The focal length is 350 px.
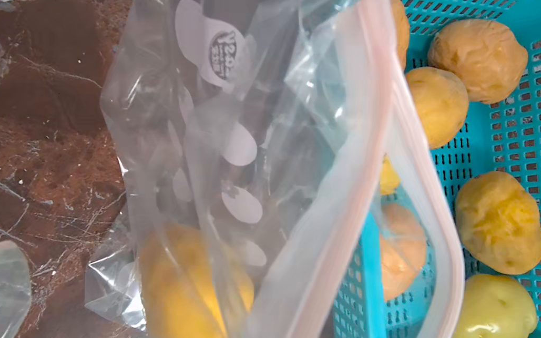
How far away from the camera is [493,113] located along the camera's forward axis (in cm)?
38.1

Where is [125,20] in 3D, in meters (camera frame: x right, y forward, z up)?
(-0.109, 0.268, 0.104)

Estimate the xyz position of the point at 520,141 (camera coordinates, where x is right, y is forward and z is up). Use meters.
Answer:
(0.246, 0.358, 0.025)

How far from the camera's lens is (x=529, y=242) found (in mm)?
312

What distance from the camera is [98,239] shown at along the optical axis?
0.810 feet

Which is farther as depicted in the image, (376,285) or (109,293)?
(109,293)

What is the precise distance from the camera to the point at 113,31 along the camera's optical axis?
0.867 feet

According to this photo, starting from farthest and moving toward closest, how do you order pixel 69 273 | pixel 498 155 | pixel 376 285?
pixel 498 155 > pixel 69 273 > pixel 376 285

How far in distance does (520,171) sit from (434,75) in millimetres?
147

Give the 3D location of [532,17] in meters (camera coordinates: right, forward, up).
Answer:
(0.242, 0.343, 0.130)

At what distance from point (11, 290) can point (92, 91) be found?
15.7cm

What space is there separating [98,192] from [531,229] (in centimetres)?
35.9

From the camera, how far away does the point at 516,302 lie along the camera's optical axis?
317 mm

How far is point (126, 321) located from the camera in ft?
0.814

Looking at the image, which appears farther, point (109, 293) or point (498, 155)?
point (498, 155)

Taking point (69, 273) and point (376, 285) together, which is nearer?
point (376, 285)

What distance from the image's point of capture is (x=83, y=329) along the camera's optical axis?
0.780 ft

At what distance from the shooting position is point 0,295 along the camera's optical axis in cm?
13.2

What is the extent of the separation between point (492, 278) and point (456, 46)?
0.658ft

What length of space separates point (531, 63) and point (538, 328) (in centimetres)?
23.9

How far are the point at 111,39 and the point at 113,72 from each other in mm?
24

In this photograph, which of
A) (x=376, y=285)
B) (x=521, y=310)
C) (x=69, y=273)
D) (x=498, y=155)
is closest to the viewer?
(x=376, y=285)

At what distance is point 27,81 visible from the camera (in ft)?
0.788
